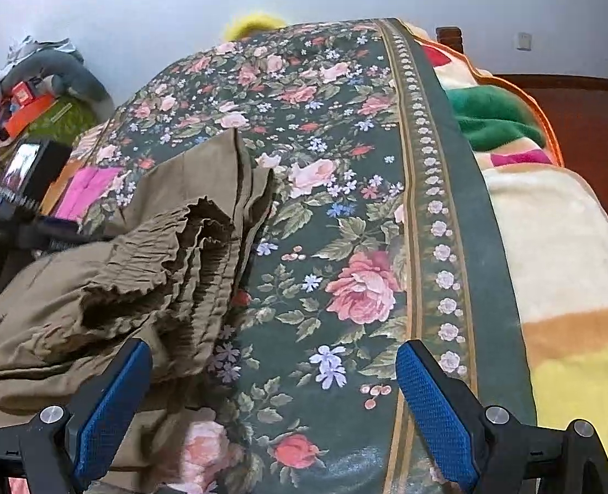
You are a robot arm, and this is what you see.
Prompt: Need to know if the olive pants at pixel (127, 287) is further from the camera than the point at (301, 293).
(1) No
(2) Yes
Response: 1

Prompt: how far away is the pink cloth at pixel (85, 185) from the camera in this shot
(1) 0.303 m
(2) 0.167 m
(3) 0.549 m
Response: 3

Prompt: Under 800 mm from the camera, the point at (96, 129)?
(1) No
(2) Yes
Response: 1

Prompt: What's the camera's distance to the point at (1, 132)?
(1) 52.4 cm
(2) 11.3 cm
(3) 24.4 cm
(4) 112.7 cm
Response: 4

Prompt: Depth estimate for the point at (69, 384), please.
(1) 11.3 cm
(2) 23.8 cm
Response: 1

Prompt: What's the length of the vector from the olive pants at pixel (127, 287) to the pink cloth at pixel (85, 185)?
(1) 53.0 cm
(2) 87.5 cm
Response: 1

